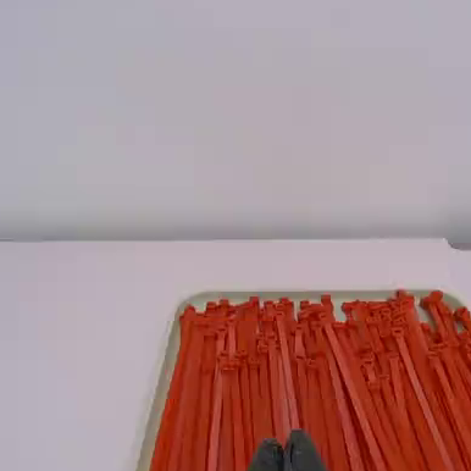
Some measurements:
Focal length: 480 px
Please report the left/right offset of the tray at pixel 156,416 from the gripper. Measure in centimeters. Left: 8.9 centimetres.
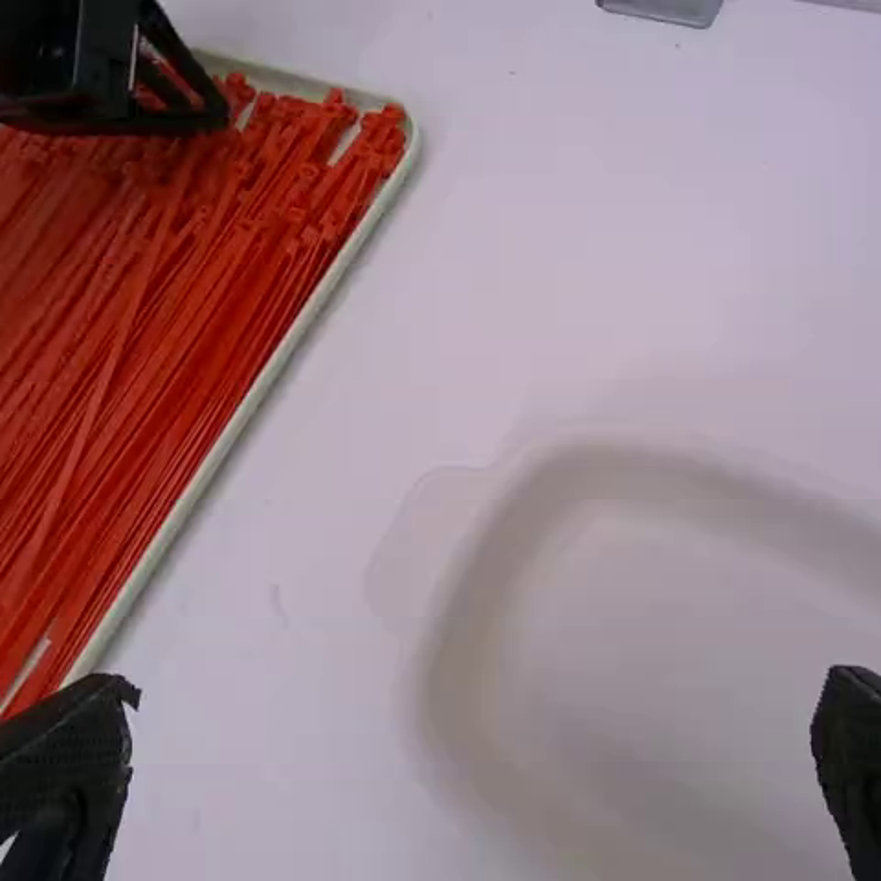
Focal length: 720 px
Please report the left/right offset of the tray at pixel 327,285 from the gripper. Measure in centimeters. Left: 6.8 centimetres.
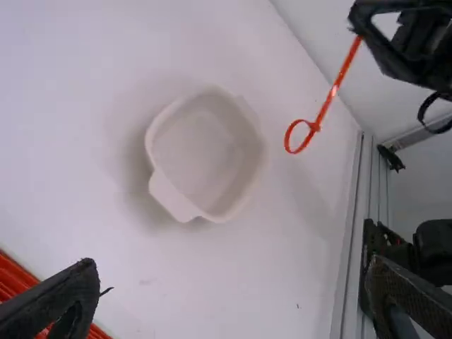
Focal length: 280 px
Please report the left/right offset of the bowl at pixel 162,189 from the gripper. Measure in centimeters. Left: 6.9 centimetres.
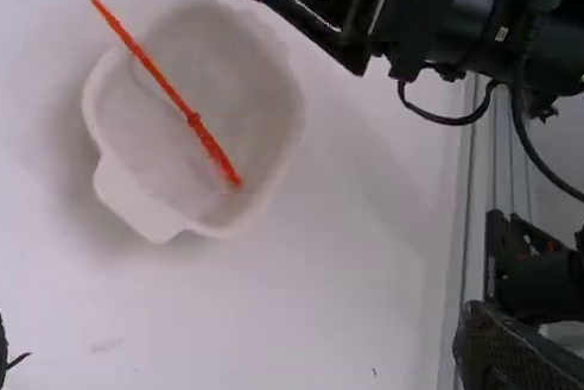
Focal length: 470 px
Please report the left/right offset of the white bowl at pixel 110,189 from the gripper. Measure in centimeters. Left: 6.6 centimetres.
